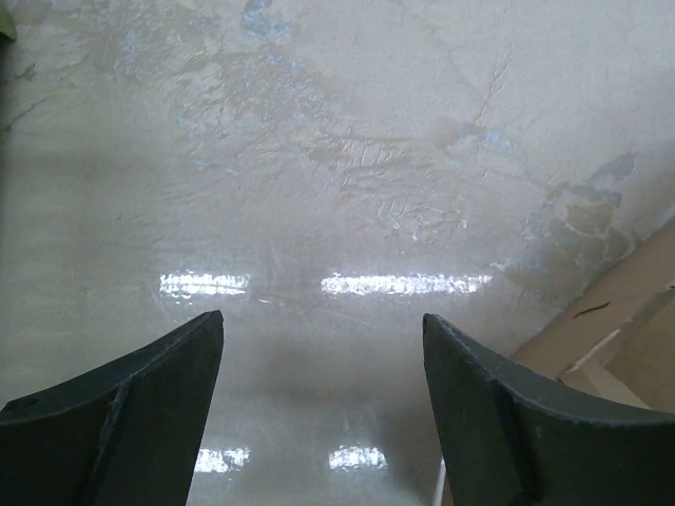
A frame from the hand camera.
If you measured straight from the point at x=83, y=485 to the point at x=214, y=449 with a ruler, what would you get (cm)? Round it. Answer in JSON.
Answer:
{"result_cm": 15}
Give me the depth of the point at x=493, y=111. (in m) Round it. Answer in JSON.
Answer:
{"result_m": 0.25}
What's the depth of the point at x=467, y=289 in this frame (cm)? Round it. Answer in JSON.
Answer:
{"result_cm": 23}
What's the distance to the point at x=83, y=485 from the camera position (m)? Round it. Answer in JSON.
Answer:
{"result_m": 0.07}
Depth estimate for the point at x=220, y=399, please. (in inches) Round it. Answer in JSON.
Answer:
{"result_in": 8}
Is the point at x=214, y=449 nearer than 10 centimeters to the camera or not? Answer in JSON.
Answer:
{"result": false}
